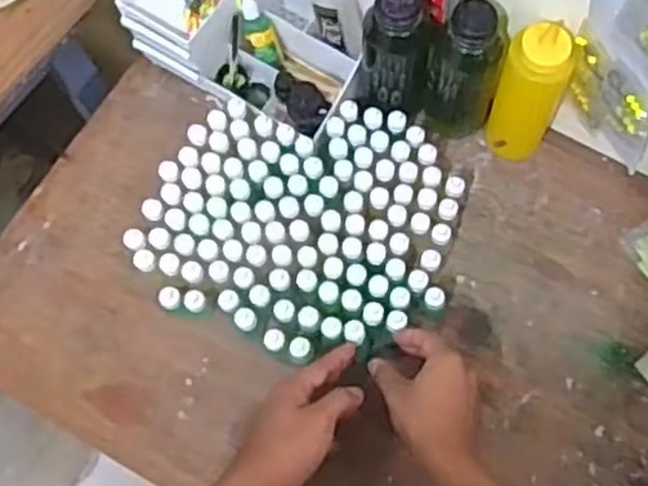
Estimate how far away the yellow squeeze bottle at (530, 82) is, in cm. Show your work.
Edge pixels: (551, 21), (511, 161)
Physical size ≈ 14.0 cm
Size in the image = √((551 - 511)² + (161 - 21)²) = 146 px
Focal length ≈ 790 px
Depth = focal length × physical size / size in the image = 790 × 14.0 / 146 = 75.8 cm
